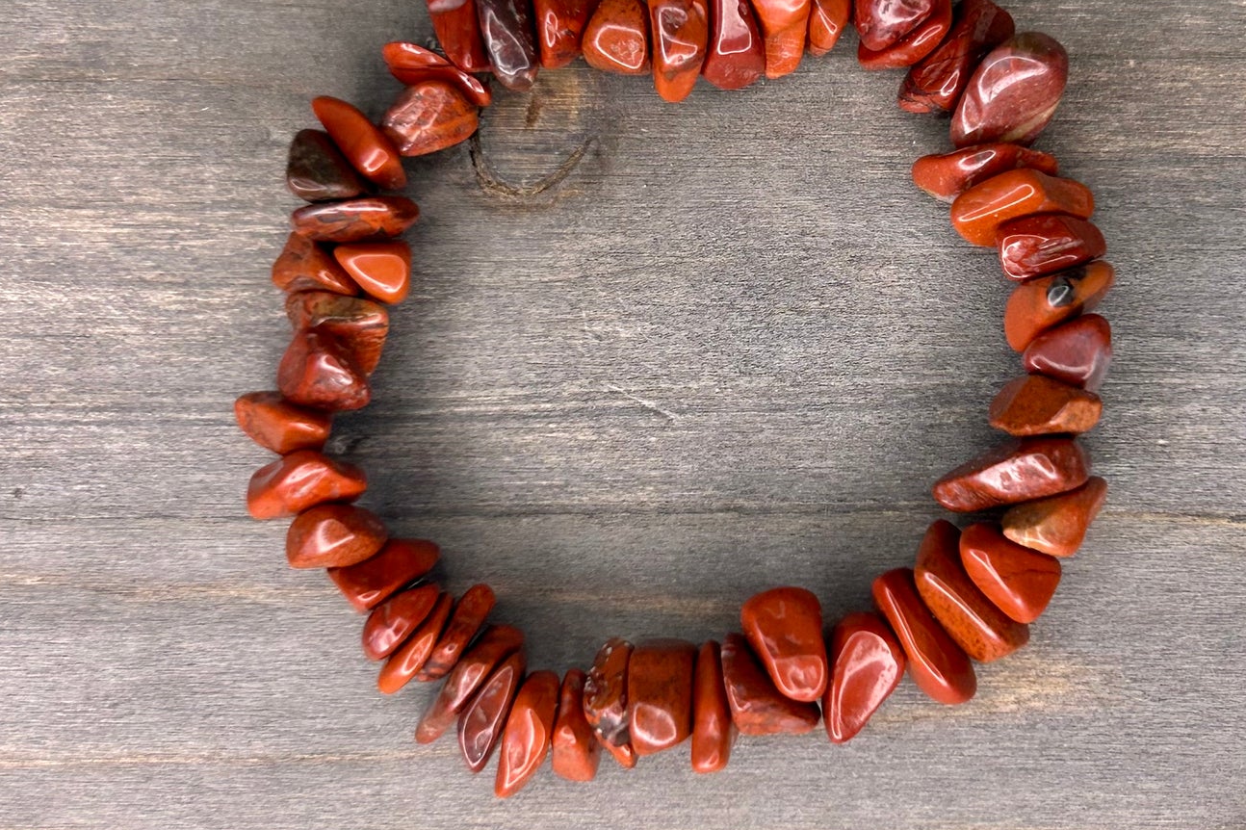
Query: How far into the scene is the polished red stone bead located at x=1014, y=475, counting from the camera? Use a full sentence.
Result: In this image, the depth of the polished red stone bead located at x=1014, y=475 is roughly 11.8 cm.
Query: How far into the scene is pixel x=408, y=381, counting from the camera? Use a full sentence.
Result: In this image, the depth of pixel x=408, y=381 is roughly 12.9 cm.
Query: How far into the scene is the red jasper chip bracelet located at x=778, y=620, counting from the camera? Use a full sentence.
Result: In this image, the depth of the red jasper chip bracelet located at x=778, y=620 is roughly 12.1 cm.
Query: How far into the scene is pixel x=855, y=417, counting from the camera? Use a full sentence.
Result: In this image, the depth of pixel x=855, y=417 is roughly 12.9 cm.
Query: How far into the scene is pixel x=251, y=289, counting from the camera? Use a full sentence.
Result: In this image, the depth of pixel x=251, y=289 is roughly 12.8 cm.
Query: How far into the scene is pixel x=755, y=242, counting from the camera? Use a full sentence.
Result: In this image, the depth of pixel x=755, y=242 is roughly 12.8 cm.
